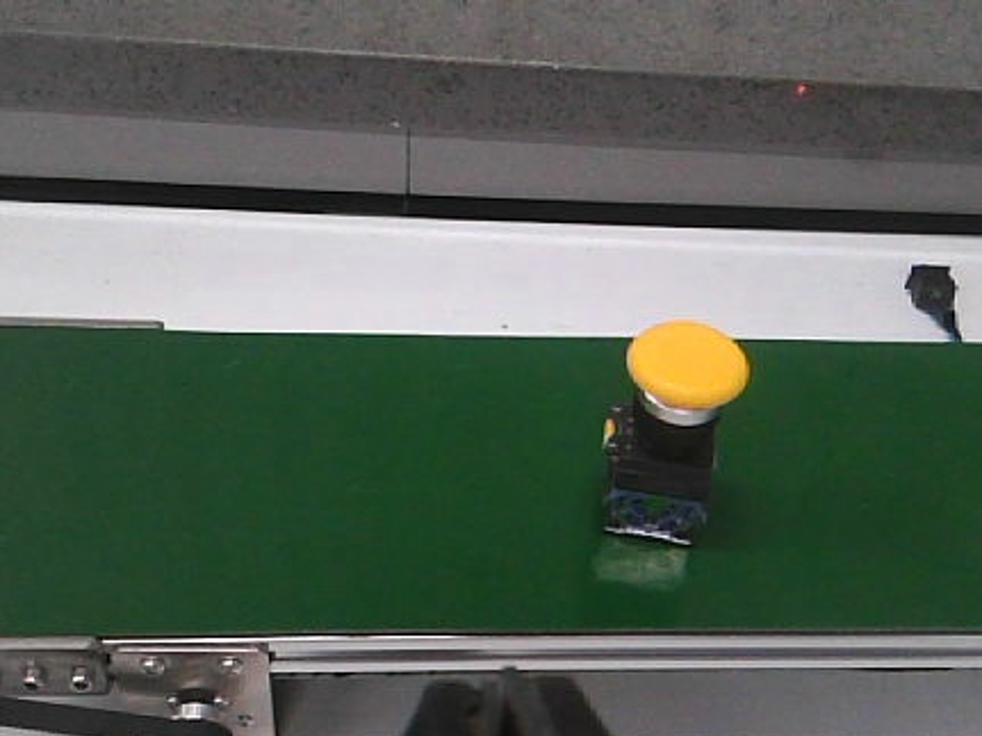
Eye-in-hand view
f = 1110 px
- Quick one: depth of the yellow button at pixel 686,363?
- It's roughly 35.2 cm from the lens.
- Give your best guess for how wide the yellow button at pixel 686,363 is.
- Something like 3.7 cm.
